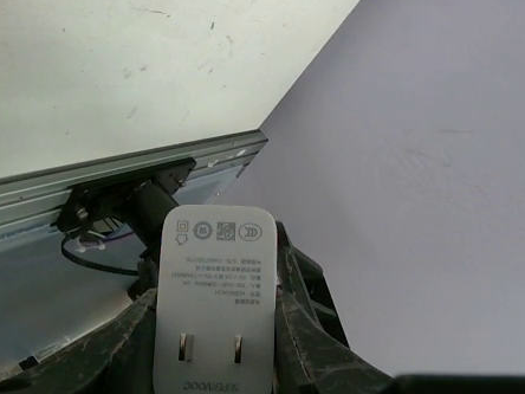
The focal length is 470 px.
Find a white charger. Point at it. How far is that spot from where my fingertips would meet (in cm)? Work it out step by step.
Where the fingertips would meet: pixel (219, 299), depth ≈ 14.9 cm
White charger: pixel (216, 277), depth ≈ 12.7 cm
Ahead = object depth - fingertip depth = 12.7 - 14.9 = -2.2 cm
Right of the fingertips ≈ 0.0 cm
Down from the fingertips ≈ -0.8 cm
Distance = √(ahead² + right² + down²) = √((-2.2)² + 0.0² + (-0.8)²) = 2.3 cm
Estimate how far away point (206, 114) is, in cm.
53.3
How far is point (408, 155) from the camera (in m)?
0.66
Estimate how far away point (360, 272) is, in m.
0.76
